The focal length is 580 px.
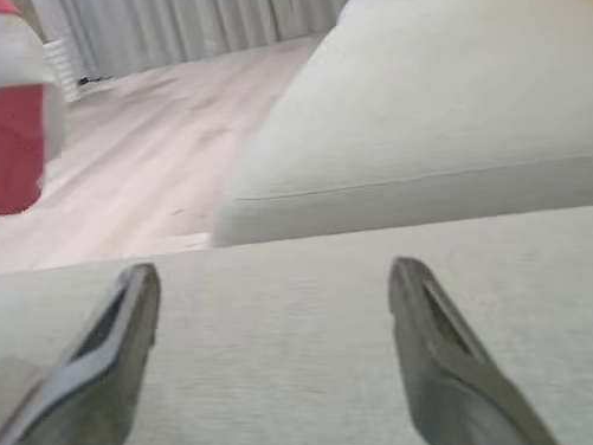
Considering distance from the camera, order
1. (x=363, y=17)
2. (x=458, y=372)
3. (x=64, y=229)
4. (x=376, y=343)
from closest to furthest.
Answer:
1. (x=458, y=372)
2. (x=376, y=343)
3. (x=363, y=17)
4. (x=64, y=229)

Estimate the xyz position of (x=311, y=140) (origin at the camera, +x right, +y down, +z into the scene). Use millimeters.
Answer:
(17, -91, 650)

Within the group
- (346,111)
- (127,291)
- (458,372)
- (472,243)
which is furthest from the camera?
(346,111)

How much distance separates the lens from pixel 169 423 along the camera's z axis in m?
0.254

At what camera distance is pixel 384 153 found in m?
0.592

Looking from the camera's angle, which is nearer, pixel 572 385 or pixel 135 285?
pixel 135 285

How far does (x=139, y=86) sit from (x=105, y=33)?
0.716m

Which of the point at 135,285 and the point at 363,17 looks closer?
the point at 135,285

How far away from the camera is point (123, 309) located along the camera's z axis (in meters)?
0.092

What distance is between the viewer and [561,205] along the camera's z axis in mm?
535

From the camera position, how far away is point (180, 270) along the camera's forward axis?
401mm

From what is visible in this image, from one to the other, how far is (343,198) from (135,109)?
2411 millimetres

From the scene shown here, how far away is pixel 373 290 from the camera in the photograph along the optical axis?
31.8 centimetres

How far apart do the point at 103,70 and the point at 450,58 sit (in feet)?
11.596

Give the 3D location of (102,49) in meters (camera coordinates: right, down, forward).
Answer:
(-1.280, -1.143, 3.817)

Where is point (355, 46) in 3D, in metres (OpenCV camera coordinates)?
(0.101, -0.302, 1.017)

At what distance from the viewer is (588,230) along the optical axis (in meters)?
0.334

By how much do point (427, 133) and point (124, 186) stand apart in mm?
1369

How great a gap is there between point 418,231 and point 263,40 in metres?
3.449

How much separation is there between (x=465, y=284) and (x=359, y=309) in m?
0.056

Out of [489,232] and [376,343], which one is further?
[489,232]

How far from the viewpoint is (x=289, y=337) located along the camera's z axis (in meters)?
0.292

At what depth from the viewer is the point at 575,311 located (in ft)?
0.868
